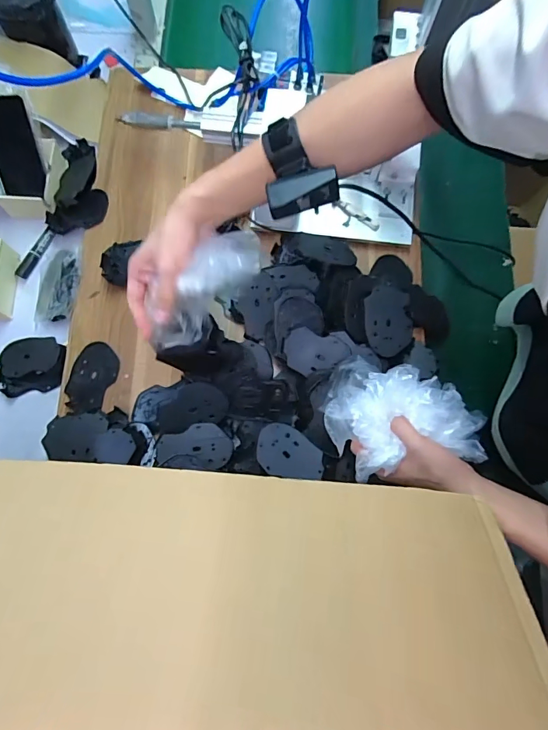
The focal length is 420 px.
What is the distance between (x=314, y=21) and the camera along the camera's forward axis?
859mm

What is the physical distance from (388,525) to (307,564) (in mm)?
74

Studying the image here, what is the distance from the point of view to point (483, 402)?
0.721 metres

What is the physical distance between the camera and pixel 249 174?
41.4 cm

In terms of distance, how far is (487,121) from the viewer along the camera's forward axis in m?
0.318

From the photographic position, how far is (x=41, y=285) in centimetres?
72.5

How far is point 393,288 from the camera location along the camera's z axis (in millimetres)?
671

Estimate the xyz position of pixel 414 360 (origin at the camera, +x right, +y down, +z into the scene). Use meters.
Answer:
(0.225, -0.007, 0.674)

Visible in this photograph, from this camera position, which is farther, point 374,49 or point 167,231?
point 374,49

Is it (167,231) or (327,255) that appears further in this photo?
(327,255)

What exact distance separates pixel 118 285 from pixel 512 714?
68.8cm

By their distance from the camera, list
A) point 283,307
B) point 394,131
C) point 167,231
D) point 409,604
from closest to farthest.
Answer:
point 409,604 < point 394,131 < point 167,231 < point 283,307

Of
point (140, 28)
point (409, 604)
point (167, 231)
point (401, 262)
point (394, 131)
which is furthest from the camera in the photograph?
point (140, 28)

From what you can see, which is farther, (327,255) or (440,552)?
(327,255)

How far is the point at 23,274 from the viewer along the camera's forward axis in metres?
0.738

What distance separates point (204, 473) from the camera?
1.173ft

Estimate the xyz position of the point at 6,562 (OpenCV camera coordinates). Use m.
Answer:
(-0.191, 0.141, 0.294)

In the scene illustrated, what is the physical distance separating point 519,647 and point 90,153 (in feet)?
3.026

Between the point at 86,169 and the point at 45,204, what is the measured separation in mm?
100

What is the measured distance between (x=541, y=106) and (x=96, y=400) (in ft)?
2.117

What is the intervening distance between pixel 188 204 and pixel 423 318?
0.447 meters

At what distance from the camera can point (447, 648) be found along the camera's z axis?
286 mm

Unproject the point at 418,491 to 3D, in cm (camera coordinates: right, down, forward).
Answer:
(12.3, 10.8, 36.0)
